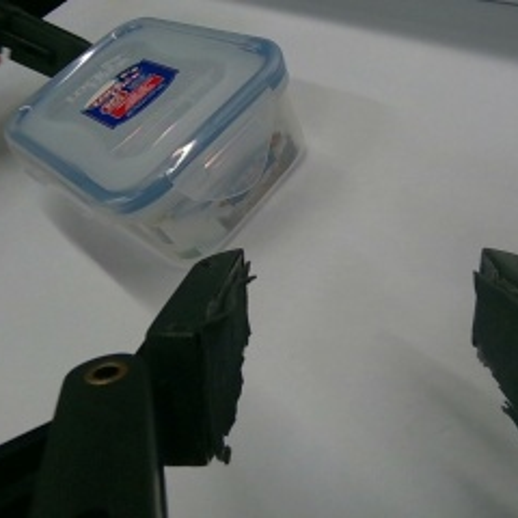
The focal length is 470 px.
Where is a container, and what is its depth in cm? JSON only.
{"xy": [158, 119], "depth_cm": 17.6}
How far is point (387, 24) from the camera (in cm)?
25.8
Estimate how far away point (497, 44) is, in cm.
22.3
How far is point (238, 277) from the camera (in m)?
0.091
